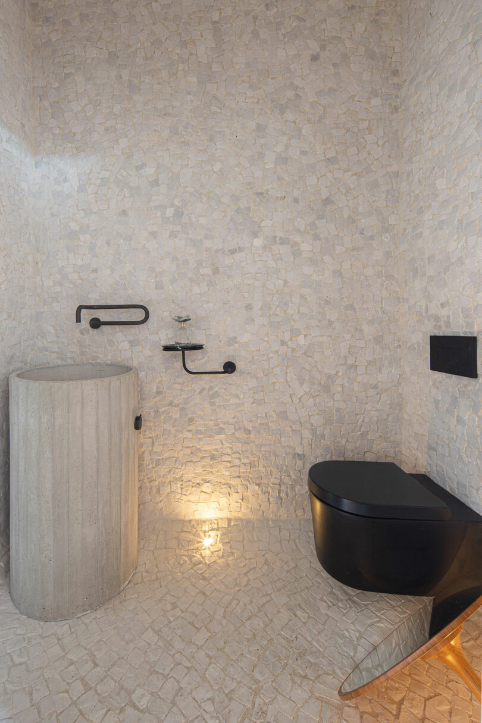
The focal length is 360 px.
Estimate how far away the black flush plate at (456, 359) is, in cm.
131.2
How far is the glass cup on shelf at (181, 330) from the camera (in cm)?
164.3
